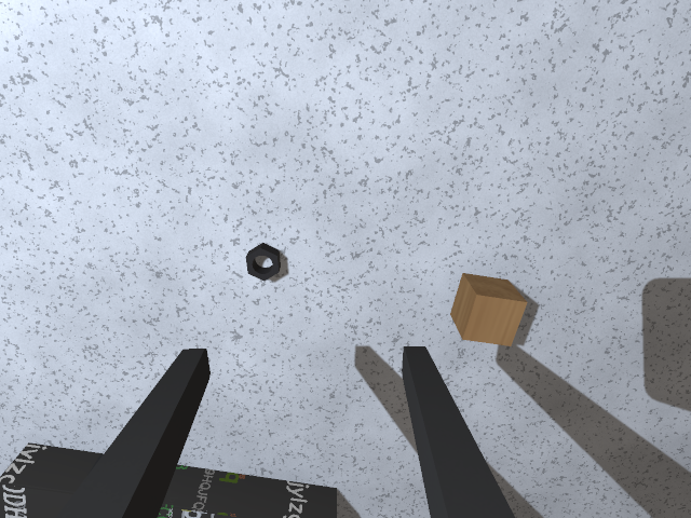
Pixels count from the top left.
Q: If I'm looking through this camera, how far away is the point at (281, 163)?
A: 0.213 metres
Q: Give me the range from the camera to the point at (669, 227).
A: 0.230 metres
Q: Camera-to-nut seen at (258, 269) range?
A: 0.230 metres
